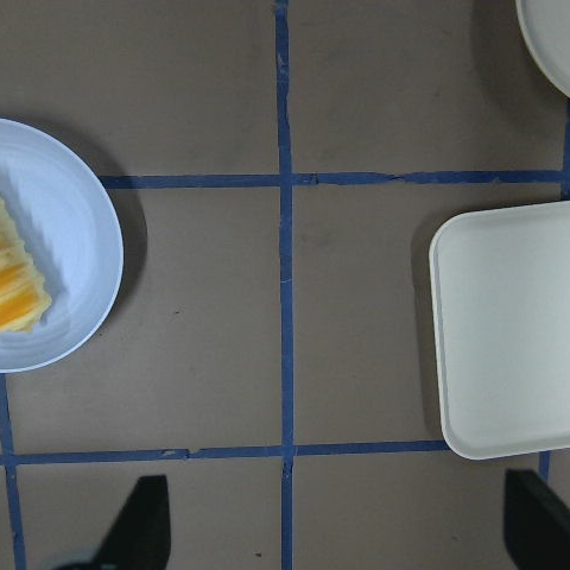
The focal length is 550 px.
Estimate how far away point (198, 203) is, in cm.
45.2
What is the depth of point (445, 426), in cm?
48.9
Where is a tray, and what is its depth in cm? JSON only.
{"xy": [552, 291], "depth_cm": 48.0}
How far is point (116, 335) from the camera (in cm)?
46.8
